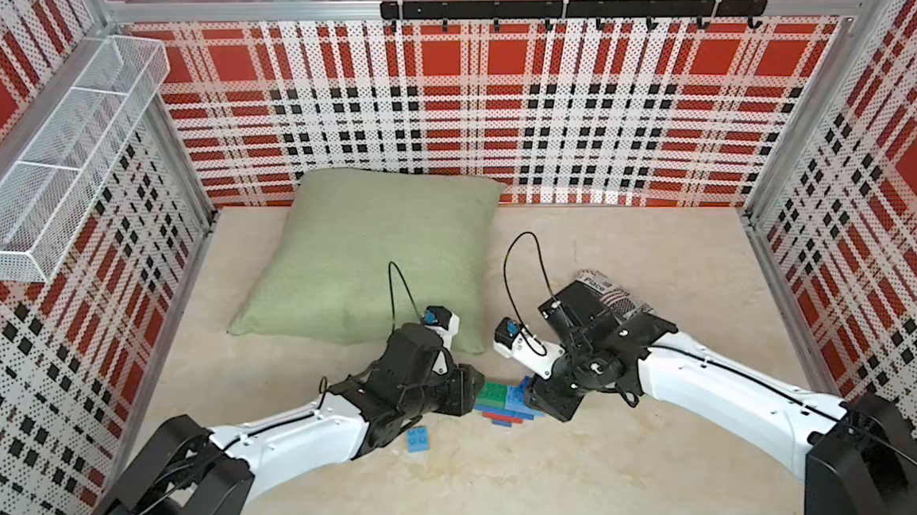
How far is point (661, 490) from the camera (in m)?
0.87
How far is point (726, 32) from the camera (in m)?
0.98
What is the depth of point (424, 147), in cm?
117.5
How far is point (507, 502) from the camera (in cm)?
85.8
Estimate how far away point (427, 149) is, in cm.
118.6
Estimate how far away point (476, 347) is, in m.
0.92
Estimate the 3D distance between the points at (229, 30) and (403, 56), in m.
0.29
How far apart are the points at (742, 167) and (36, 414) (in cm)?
129.2
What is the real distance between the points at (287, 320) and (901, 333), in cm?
95.0
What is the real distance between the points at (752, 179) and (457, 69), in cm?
66.5
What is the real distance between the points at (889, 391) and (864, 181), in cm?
33.9
